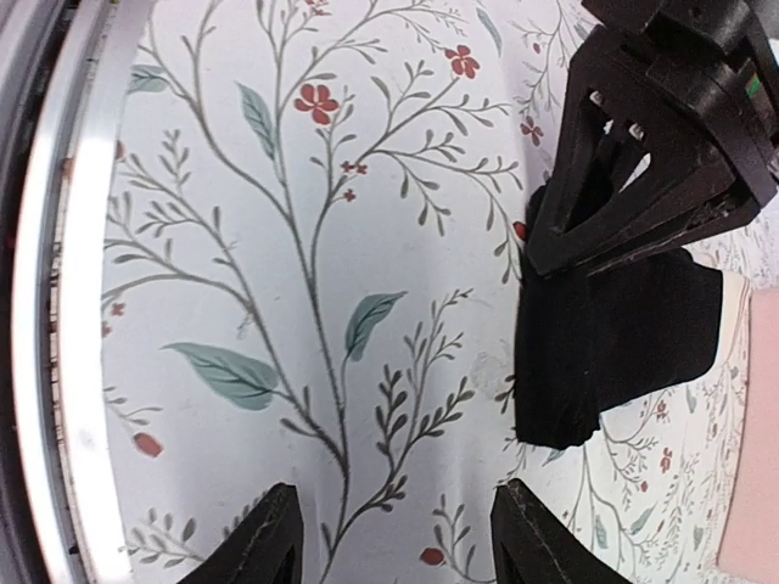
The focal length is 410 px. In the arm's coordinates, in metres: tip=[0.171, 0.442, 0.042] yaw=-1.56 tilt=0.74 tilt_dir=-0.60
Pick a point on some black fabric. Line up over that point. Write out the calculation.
Black fabric: at (617, 335)
Where the gripper would land: (350, 470)
Gap right in the image ≈ 0.129 m
Gap up in the image ≈ 0.040 m
Image right, in the arm's axes = (cos(yaw), sin(yaw)) = (cos(-1.56), sin(-1.56)) = (0.011, -1.000)
Image up, in the arm's axes = (-sin(yaw), cos(yaw)) = (1.000, 0.011)
Move = gap right × image right + gap up × image up = 0.129 × (0.011, -1.000) + 0.040 × (1.000, 0.011) = (0.041, -0.129) m
Goal = tip + move = (0.171, 0.442) + (0.041, -0.129) = (0.212, 0.313) m
Distance to move = √(0.041² + (-0.129)²) = 0.135 m
Lined up before the move (within 0.02 m)? 0.135 ≥ 0.02, so no
